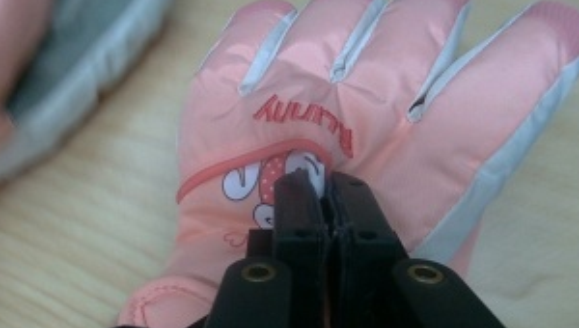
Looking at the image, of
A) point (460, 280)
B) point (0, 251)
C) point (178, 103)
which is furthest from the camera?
point (178, 103)

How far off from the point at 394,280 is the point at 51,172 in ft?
0.461

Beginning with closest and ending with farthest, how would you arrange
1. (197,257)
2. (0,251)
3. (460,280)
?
(460,280) → (197,257) → (0,251)

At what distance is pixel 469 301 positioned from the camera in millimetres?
63

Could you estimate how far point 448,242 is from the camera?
4.94 inches

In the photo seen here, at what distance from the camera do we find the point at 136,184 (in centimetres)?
15.6

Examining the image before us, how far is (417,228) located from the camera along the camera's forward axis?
0.385 ft

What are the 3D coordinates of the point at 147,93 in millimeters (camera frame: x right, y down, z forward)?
(-60, -30, 177)

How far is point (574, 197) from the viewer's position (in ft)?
0.538

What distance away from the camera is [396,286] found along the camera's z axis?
68 mm

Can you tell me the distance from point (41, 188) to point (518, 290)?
0.176 meters

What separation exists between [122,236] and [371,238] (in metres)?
0.102

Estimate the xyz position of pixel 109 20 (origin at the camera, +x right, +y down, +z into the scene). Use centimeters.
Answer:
(-6.8, -5.4, 15.9)

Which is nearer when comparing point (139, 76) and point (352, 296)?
point (352, 296)

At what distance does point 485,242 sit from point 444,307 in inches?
4.11

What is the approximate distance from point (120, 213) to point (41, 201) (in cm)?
3.0

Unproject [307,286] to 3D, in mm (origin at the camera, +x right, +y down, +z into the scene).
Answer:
(3, 23, 77)

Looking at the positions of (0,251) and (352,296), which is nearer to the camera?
(352,296)

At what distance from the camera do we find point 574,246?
0.154 m

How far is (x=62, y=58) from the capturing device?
0.497 ft

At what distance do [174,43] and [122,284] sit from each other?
0.356ft

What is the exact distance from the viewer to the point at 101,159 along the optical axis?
0.161m

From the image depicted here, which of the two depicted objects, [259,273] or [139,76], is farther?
[139,76]
